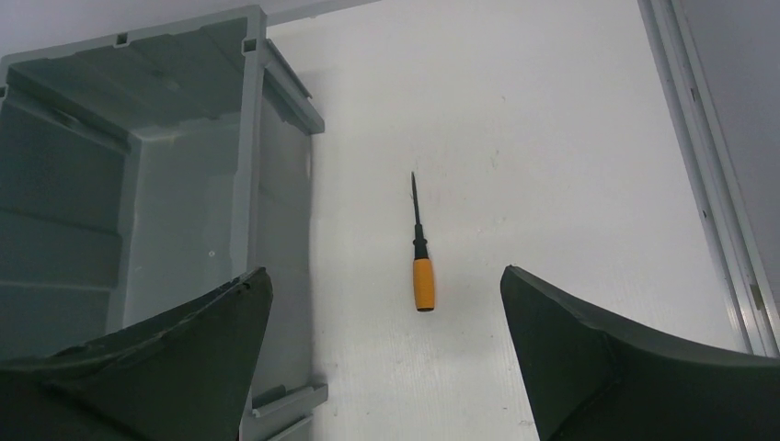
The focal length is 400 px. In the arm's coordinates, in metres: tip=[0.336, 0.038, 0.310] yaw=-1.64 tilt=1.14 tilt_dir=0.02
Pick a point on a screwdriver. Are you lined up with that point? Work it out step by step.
Screwdriver: pixel (420, 266)
Where the gripper would land if lowered vertically: (442, 306)
Gap right in the image ≈ -0.021 m
Gap up in the image ≈ 0.042 m
Image right, in the arm's axes = (cos(yaw), sin(yaw)) = (cos(-1.64), sin(-1.64)) = (-0.069, -0.998)
Image up, in the arm's axes = (-sin(yaw), cos(yaw)) = (0.998, -0.069)
Move = gap right · image right + gap up · image up = -0.021 · (-0.069, -0.998) + 0.042 · (0.998, -0.069) = (0.043, 0.018) m
Goal = tip + move = (0.336, 0.038) + (0.043, 0.018) = (0.379, 0.056) m
Length of the move = √(0.043² + 0.018²) = 0.047 m
Lined up (within 0.02 m)? 0.047 ≥ 0.02, so no
